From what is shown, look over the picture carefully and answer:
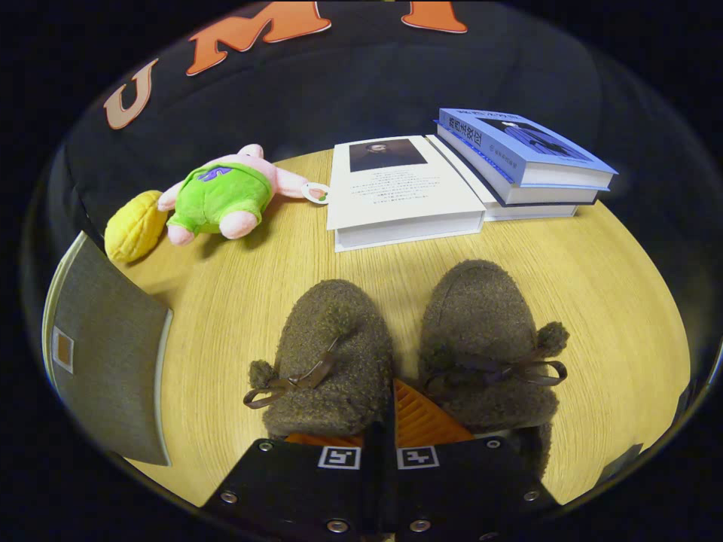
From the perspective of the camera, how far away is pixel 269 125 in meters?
0.480

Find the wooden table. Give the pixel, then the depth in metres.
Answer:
(254, 264), 0.288 metres

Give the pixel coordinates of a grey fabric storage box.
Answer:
[108,361]

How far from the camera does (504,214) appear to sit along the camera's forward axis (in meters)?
0.264

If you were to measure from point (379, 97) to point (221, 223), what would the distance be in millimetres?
483

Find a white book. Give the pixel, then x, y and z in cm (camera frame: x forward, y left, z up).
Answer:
(401, 196), at (27.1, -4.4, 10.0)

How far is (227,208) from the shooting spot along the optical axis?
25.9cm

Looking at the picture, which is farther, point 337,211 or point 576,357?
point 337,211

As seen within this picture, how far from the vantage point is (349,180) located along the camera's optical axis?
1.024 feet

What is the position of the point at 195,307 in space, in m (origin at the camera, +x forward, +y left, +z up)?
(0.260, 0.212, -0.050)

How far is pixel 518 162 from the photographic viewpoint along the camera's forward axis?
0.187 meters

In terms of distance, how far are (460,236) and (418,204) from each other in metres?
0.064

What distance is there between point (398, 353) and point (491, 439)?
13.2 centimetres

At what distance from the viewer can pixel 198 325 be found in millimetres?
241

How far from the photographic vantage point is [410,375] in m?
0.176

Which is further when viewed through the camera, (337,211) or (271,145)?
(271,145)

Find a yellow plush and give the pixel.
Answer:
(134, 226)

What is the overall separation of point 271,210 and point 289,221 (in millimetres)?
58

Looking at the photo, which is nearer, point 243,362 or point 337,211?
point 243,362

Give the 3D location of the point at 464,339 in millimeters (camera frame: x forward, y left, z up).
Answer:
(133, -61, -46)

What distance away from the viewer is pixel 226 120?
1.445ft
